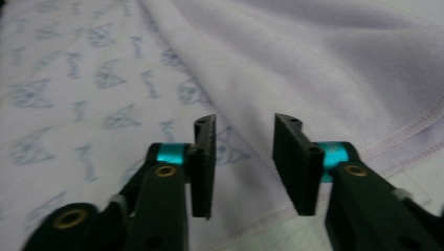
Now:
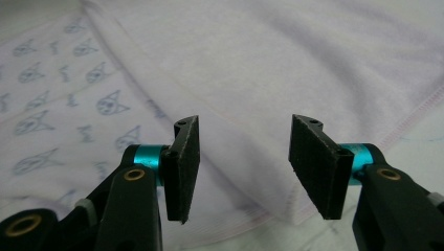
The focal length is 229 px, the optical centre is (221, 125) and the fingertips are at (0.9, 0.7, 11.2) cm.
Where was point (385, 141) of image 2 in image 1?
out of view
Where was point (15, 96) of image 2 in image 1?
[29, 52]
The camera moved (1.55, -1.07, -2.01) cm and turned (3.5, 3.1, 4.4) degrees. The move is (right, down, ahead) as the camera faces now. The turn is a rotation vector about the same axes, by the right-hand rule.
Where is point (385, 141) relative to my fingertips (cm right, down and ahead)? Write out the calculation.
Match in image 1: out of view, so can't triangulate
Estimated depth: about 17.1 cm
Right of the camera: about 12.4 cm
Down from the camera: about 1.3 cm
From the fingertips = (right, down, depth) - fingertips = (12.4, 1.3, 17.1) - (0.9, 0.7, 11.2) = (11.5, 0.6, 5.9) cm
Between the fingers? no
